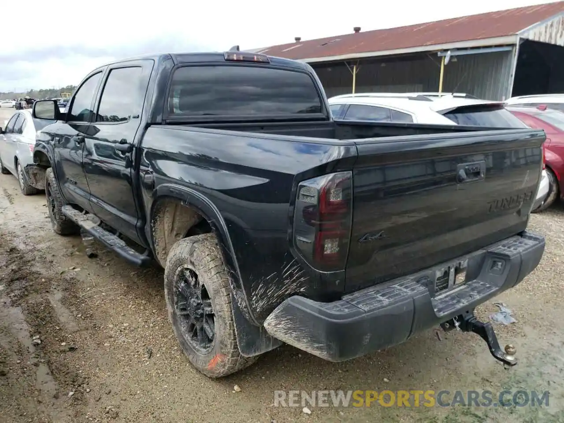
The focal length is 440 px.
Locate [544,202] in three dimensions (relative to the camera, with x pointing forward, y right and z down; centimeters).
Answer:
(692, 411, -13)

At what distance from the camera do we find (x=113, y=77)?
400 centimetres

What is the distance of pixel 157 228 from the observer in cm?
323

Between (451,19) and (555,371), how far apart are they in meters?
17.3

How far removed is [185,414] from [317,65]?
18.4 m

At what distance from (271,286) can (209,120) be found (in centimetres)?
173

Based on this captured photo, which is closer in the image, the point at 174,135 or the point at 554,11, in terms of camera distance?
the point at 174,135

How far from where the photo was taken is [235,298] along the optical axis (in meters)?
2.47

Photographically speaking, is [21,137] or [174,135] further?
[21,137]

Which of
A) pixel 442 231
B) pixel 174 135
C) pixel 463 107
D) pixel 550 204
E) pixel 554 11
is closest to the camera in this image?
pixel 442 231

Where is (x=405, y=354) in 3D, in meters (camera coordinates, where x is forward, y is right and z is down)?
(3.20, 0.90, 1.04)

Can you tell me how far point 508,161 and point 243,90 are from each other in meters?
2.08

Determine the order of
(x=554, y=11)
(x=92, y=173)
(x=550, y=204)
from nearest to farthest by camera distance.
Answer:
(x=92, y=173) < (x=550, y=204) < (x=554, y=11)

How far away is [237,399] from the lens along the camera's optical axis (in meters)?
2.73

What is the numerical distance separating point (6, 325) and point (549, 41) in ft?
50.8

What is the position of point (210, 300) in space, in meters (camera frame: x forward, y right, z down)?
(2.63, -0.42, 0.53)

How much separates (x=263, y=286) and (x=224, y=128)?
1647 millimetres

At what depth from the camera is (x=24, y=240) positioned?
564cm

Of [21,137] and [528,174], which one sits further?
[21,137]

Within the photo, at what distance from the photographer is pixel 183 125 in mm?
3189

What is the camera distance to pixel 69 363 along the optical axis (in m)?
3.04

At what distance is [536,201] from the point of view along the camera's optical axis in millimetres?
6590

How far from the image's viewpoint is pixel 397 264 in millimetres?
2277
